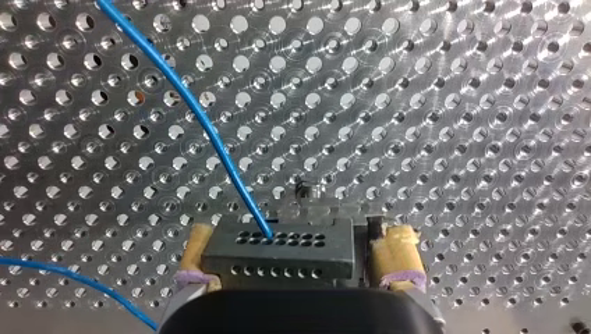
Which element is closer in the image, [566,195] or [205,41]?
[205,41]

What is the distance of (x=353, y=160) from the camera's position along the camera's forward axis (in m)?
0.259

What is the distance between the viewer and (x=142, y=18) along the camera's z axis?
8.67 inches

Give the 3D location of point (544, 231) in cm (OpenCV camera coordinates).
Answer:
(16.8, 3.6, 28.7)

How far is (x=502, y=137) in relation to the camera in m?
0.256

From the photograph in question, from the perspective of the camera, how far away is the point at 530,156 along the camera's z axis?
26.3 cm

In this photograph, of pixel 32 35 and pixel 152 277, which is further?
pixel 152 277

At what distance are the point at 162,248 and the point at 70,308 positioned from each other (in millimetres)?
87

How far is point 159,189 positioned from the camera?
26.4 cm

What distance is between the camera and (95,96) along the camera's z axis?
237 mm

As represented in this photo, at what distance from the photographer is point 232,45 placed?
22.7 centimetres

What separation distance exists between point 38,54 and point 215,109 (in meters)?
0.097

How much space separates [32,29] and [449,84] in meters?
0.228

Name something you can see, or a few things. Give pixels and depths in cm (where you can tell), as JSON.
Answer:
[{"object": "counter", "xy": [453, 105], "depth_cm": 24.6}, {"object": "connector", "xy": [278, 240]}]

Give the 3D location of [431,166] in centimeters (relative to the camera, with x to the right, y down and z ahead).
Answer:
(8.4, -0.8, 26.3)

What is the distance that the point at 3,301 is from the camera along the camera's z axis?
297 mm

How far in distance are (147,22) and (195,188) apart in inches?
3.91
